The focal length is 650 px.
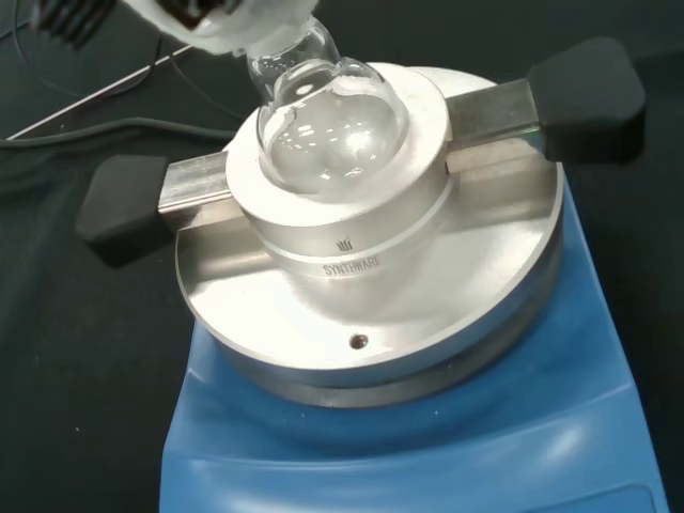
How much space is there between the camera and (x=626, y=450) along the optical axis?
19.6 cm

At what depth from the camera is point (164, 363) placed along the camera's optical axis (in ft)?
1.095

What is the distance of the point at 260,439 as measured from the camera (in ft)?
0.756

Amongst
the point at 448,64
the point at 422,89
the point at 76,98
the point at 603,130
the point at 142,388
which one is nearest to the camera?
the point at 603,130

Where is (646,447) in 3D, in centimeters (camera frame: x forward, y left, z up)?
(19.5, -8.9, -5.6)

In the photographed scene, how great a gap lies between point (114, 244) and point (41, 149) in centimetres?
30.3

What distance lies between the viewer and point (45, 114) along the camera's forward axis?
0.519m

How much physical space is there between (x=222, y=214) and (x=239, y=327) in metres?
0.043

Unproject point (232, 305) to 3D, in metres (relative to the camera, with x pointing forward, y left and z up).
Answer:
(0.233, 0.040, -0.017)

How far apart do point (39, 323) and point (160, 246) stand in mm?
175

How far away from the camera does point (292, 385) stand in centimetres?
22.5

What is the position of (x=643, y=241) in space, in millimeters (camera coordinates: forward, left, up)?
(301, -136, 8)

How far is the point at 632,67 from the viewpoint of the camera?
0.204 meters

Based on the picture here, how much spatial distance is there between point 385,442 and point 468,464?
0.094 feet

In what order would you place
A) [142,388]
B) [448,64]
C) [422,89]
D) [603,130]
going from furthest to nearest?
[448,64] > [142,388] > [422,89] > [603,130]

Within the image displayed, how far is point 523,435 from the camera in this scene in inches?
8.07

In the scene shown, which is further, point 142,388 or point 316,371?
point 142,388

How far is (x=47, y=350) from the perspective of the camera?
0.363 metres

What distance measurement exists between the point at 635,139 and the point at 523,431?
0.314ft

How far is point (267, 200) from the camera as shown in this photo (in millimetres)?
219

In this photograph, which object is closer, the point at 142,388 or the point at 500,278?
the point at 500,278

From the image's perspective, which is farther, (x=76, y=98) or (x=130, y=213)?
(x=76, y=98)
